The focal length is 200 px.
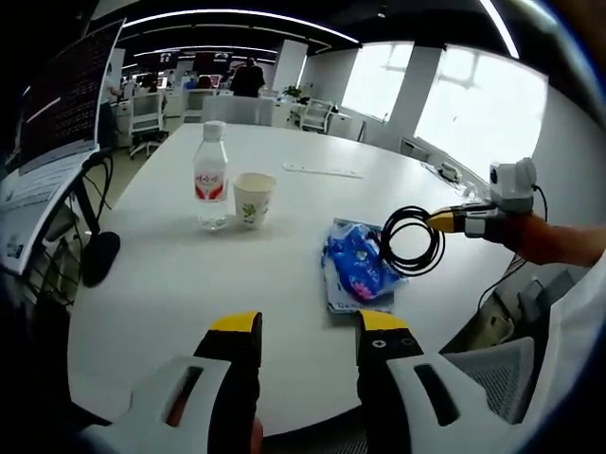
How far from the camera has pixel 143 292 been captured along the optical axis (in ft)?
0.602

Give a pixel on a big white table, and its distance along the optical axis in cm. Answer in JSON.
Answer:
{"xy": [170, 274], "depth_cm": 22.1}

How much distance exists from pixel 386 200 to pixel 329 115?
3.120 metres

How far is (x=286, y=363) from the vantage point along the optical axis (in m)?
0.180

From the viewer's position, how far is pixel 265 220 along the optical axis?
0.364 metres

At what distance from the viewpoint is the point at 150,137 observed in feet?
6.071

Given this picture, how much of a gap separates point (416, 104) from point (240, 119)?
2.727 metres

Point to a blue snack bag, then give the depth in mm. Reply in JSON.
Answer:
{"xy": [352, 265], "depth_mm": 298}

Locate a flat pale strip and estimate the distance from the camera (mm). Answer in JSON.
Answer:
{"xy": [322, 171], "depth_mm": 628}

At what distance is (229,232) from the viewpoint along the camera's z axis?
0.317m

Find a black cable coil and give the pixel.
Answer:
(411,241)

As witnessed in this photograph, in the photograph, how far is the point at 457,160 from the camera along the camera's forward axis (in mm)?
1974

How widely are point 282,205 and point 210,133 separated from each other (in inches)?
8.81

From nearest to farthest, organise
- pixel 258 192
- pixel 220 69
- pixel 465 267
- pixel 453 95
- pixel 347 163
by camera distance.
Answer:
pixel 258 192
pixel 465 267
pixel 347 163
pixel 453 95
pixel 220 69

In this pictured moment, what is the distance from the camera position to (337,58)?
3.848 metres

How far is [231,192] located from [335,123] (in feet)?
10.901

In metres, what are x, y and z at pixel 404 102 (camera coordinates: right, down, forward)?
(1.533, -1.977, 2.501)

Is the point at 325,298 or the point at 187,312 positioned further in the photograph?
the point at 325,298

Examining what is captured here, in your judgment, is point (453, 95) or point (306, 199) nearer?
point (306, 199)

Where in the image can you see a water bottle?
[211,178]

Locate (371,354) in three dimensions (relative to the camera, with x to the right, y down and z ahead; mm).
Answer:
(27, 55, 70)

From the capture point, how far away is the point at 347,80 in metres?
3.706

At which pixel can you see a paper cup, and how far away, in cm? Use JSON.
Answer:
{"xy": [255, 199], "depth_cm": 29.6}
